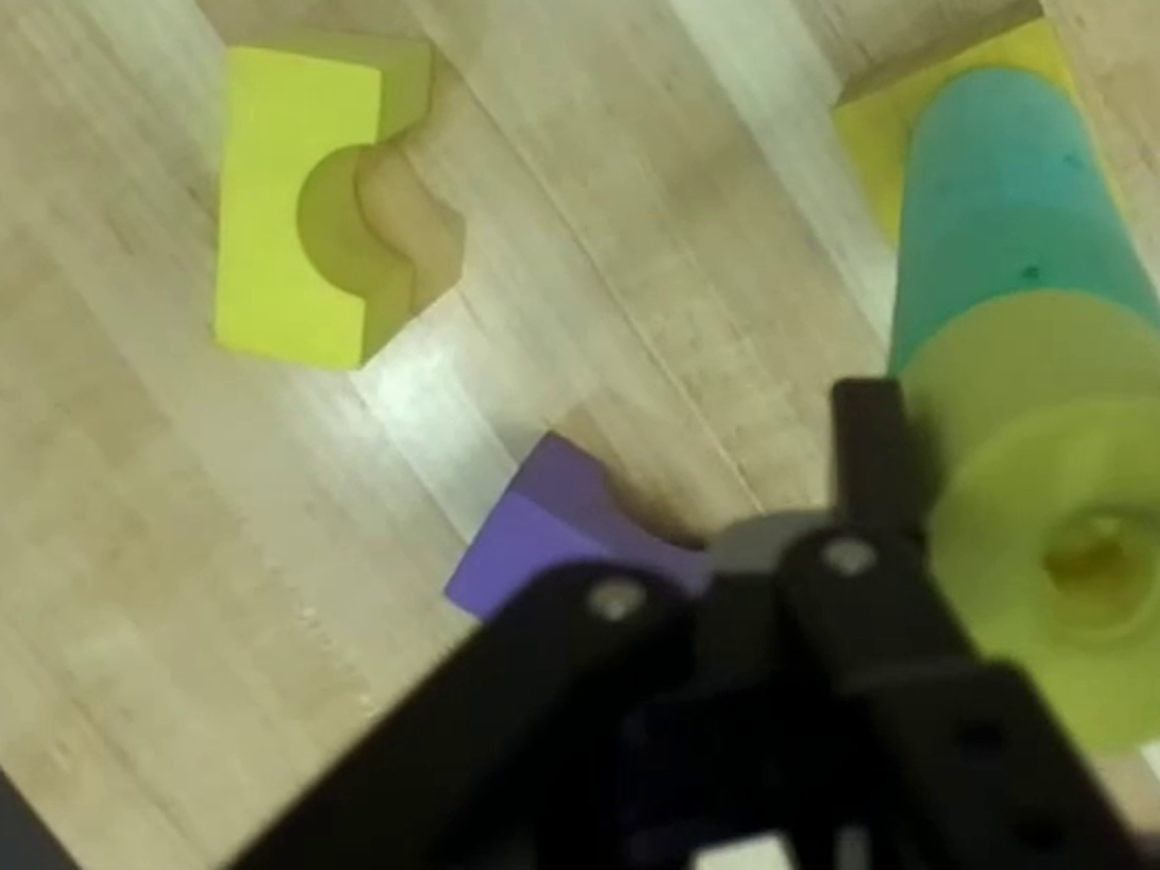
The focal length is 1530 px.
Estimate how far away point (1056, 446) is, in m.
0.14
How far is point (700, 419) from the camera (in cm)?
40.8
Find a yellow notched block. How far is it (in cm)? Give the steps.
Location: (271, 238)
Edges: (308, 364), (331, 36)
Apparent size = √((331 - 308)² + (364 - 36)²) = 329 px
Physical size ≈ 7.9 cm
Depth = focal length · physical size / apparent size = 1530 · 7.9 / 329 = 36.7 cm
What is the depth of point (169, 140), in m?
0.40
